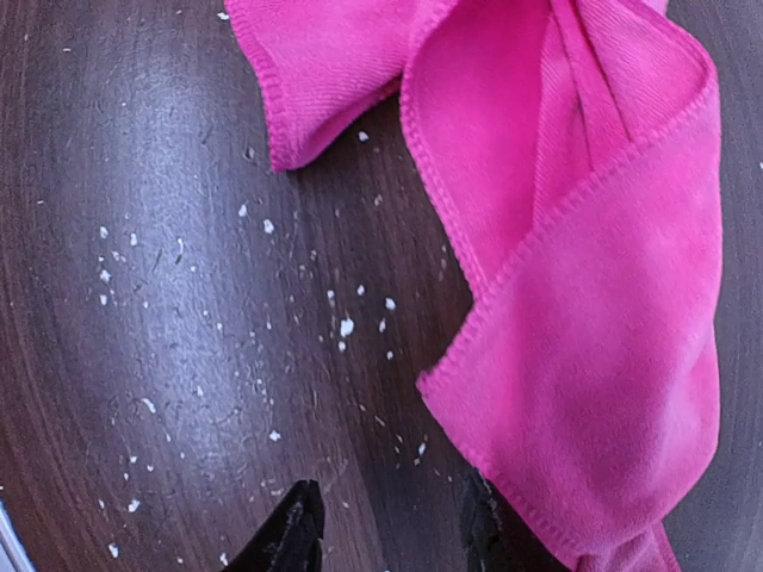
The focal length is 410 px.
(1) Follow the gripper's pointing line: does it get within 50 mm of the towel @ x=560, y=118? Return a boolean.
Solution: false
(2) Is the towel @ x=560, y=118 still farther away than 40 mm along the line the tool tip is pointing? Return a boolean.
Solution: true
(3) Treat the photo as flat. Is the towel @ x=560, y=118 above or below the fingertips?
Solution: above
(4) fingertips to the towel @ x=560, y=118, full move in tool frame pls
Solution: right by 55 mm, up by 90 mm and forward by 66 mm
